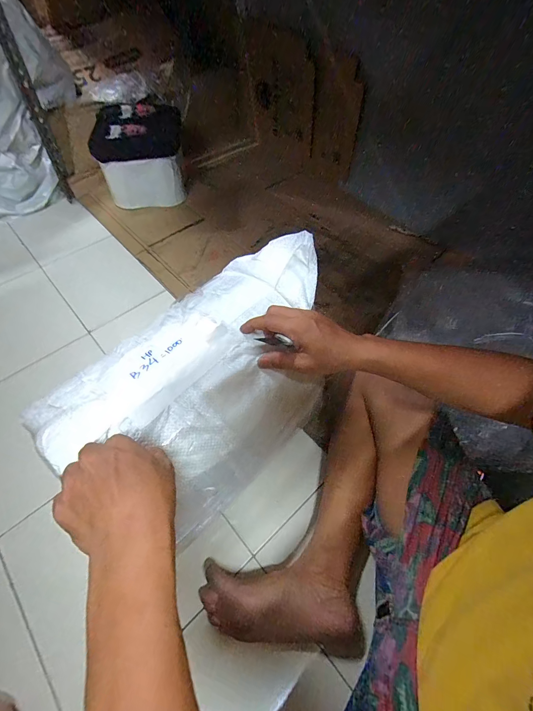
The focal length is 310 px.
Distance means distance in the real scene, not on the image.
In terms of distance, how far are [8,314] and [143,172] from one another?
0.546 metres

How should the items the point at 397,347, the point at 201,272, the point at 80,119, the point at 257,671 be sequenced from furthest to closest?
the point at 80,119
the point at 201,272
the point at 257,671
the point at 397,347

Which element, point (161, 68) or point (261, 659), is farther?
point (161, 68)

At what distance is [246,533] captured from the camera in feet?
1.893

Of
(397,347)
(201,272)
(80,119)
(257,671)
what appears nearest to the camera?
(397,347)

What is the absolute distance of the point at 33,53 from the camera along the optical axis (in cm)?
85.4

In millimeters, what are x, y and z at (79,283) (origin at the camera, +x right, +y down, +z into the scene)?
(-507, -195, 856)

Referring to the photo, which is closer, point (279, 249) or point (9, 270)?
point (279, 249)

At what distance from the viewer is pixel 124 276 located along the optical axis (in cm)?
86.1

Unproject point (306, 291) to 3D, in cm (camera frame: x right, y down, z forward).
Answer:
(5.7, -9.1, 44.2)

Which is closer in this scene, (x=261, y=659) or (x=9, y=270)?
(x=261, y=659)

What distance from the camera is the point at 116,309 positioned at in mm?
796

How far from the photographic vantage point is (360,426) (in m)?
0.523

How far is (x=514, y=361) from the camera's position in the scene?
1.182 feet

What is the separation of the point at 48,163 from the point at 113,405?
103.5cm

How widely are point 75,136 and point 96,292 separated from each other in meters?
0.586

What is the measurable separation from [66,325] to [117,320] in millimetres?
124

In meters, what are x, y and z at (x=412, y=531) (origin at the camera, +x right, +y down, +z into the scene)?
(0.197, 0.237, 0.419)

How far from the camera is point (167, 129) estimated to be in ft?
2.913

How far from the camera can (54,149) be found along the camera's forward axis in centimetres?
97.1

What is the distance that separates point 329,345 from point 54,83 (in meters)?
1.188

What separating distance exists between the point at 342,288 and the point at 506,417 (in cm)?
49.5

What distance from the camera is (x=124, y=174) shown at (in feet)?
3.117
